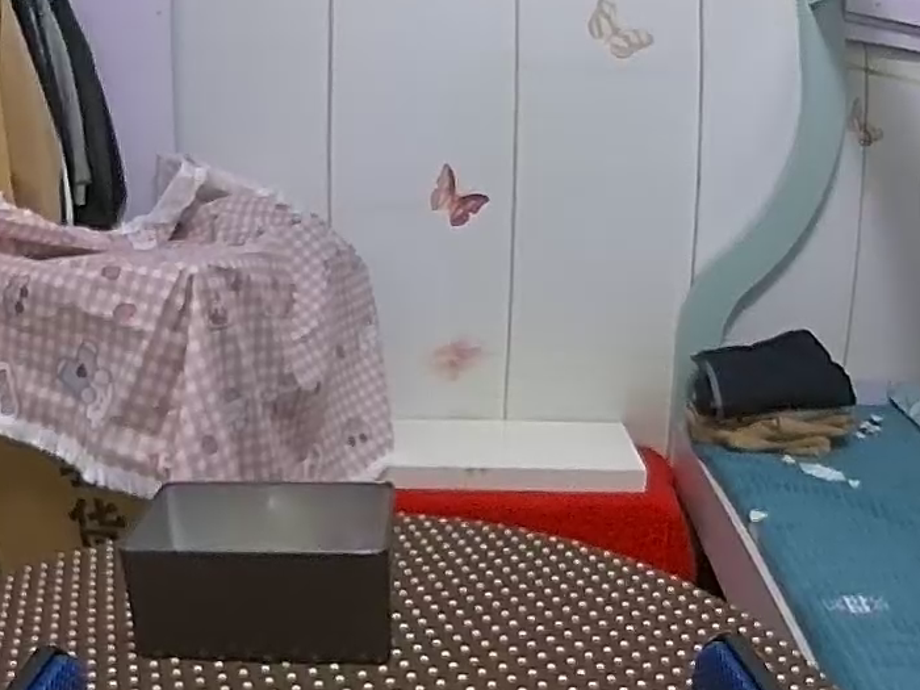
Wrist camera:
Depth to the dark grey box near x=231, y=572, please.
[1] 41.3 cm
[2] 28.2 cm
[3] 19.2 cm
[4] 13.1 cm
1

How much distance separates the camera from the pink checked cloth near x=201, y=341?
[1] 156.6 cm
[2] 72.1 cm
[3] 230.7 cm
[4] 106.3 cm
4

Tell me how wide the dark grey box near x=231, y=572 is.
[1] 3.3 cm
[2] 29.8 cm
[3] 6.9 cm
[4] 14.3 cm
4

